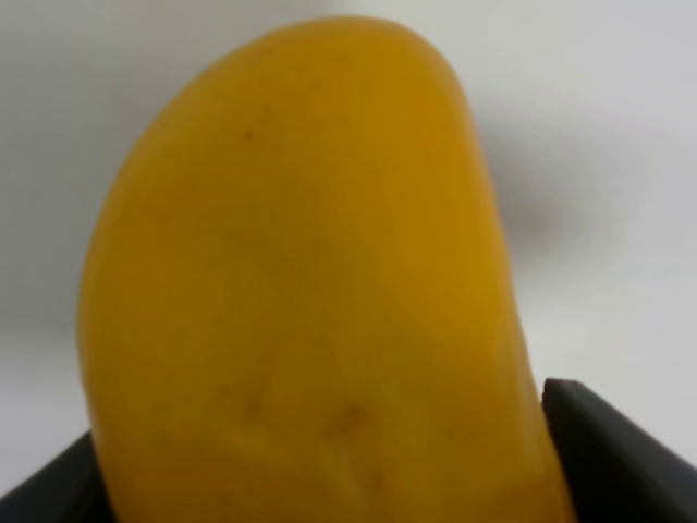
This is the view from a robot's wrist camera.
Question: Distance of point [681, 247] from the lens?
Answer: About 137 mm

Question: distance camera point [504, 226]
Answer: About 137 mm

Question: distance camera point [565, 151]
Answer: About 132 mm

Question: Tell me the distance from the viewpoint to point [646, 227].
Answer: About 136 mm

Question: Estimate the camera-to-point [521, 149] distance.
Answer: About 132 mm

